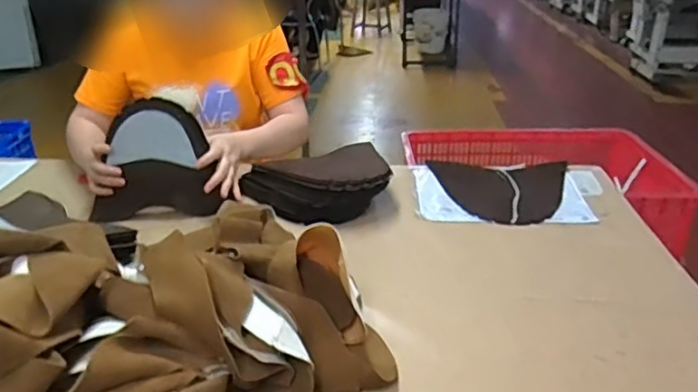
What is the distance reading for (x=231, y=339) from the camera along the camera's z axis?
1.930ft

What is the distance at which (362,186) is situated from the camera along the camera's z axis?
955mm

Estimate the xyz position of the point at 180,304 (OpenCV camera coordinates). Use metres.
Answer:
(-0.162, 0.104, 0.572)

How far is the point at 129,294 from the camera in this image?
589mm

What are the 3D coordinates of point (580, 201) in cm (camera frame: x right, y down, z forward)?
(39.9, 0.9, 105.7)

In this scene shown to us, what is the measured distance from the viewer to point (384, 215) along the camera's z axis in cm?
101.5

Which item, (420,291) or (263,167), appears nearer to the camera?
(420,291)

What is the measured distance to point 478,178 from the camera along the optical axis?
111.5 centimetres

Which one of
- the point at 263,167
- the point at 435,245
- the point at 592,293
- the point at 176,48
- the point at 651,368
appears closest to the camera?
the point at 651,368

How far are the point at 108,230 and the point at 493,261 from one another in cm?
58.1

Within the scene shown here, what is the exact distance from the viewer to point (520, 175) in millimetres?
1118

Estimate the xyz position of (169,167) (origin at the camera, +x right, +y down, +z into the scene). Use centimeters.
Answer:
(-29.9, -4.8, 98.7)

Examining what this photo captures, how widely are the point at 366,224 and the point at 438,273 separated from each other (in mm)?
158

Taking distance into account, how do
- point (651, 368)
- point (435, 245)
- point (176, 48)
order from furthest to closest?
point (176, 48) > point (435, 245) > point (651, 368)

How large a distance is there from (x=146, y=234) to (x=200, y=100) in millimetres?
332

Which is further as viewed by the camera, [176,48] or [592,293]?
[176,48]

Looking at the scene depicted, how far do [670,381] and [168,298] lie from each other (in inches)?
21.87

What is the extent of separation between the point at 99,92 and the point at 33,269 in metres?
0.732

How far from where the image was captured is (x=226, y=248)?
2.329 feet

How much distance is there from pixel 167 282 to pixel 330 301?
0.227 metres

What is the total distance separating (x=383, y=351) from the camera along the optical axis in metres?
0.726

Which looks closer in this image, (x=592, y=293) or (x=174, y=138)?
(x=592, y=293)

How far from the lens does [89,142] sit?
3.641 ft
